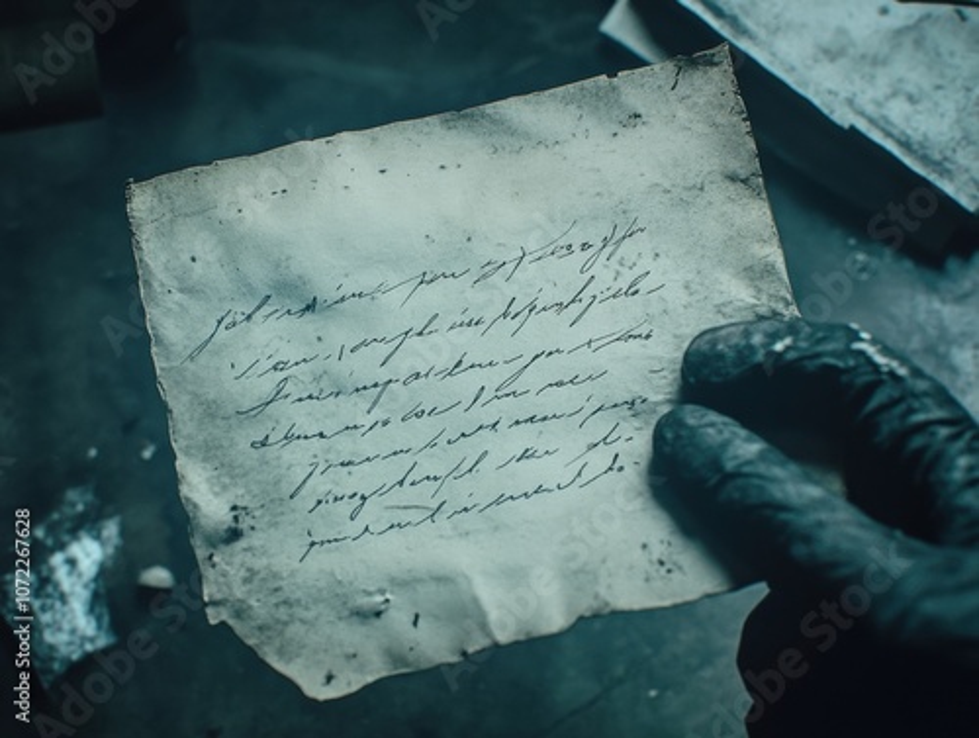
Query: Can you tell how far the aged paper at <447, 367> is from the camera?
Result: 21.3 centimeters.
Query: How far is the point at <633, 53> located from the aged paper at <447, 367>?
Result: 9.8 centimeters.
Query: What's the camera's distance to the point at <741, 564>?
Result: 20.0 centimeters.
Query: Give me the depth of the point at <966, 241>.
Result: 24.2 centimeters.
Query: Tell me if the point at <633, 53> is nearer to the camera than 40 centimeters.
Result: Yes.
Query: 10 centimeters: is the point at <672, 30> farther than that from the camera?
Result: Yes.
